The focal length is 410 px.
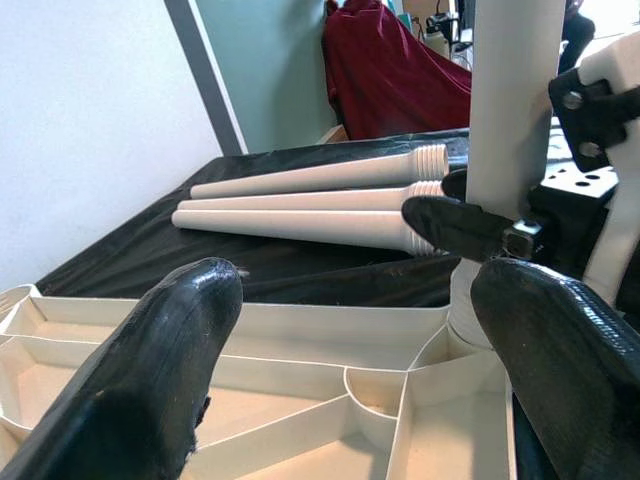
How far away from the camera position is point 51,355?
38.1 cm

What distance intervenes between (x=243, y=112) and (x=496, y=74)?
3.041 ft

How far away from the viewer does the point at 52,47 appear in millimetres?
591

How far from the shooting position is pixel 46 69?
58.3cm

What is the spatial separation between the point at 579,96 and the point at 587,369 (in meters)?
0.119

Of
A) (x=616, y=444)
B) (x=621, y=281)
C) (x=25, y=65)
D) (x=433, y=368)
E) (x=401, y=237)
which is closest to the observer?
(x=616, y=444)

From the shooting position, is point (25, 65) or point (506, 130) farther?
point (25, 65)

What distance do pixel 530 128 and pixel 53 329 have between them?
0.512m

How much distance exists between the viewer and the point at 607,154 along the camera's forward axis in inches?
5.73

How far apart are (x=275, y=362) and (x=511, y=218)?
176 mm

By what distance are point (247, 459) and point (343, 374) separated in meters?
0.076

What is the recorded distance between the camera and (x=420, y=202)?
213 mm

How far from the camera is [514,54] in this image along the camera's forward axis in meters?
0.161

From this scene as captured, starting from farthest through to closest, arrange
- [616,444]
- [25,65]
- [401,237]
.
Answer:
[25,65]
[401,237]
[616,444]

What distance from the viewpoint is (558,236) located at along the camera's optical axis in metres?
0.162

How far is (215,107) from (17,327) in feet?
2.035

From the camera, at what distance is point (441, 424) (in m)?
0.226

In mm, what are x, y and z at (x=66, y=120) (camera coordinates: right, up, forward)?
(-405, 193, 607)

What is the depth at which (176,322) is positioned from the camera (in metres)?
0.070

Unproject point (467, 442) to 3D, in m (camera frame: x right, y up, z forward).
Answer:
(0.074, -0.105, 0.213)

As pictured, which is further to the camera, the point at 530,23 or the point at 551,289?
the point at 530,23

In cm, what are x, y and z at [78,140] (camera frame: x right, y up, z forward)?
(-39.6, 16.5, 62.3)
